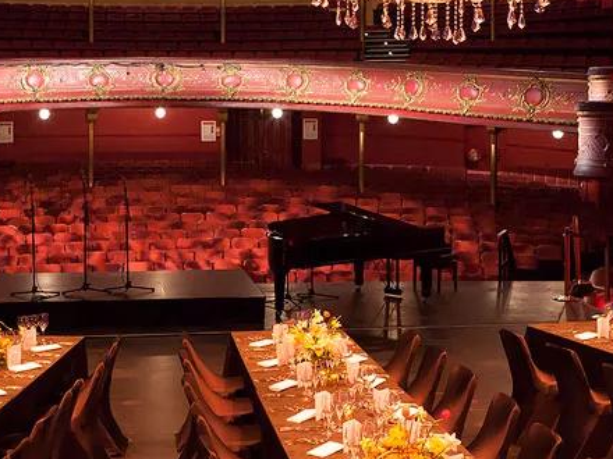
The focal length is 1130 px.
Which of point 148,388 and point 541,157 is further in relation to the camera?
point 541,157

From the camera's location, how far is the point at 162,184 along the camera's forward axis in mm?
21329

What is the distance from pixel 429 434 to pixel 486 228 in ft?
43.7

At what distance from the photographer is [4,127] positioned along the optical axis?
25509 millimetres

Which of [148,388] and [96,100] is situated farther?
[96,100]

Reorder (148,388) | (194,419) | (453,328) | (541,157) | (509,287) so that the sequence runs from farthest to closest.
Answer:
(541,157), (509,287), (453,328), (148,388), (194,419)

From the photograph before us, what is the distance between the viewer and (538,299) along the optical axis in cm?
1381

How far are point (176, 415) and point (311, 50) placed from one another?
15249 mm

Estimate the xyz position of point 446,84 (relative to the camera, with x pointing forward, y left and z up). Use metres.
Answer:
(18.99, -2.35, 2.46)

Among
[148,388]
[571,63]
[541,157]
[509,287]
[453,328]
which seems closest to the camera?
[148,388]

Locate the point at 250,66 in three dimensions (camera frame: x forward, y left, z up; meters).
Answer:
(20.35, 1.03, 2.98)

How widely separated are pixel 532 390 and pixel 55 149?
20102mm

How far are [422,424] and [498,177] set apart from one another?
58.9 feet

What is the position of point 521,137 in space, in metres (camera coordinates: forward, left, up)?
(23.70, -4.48, 1.95)

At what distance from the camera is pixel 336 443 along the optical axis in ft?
17.5

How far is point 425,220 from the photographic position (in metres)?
17.6

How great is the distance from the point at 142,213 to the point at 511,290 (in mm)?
6737

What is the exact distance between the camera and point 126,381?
32.5 ft

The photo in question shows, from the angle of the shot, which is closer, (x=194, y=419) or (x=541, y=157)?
(x=194, y=419)

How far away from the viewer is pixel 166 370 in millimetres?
10321

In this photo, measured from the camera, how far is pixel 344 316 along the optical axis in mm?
12592

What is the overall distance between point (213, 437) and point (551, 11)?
18299mm

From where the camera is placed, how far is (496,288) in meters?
14.6
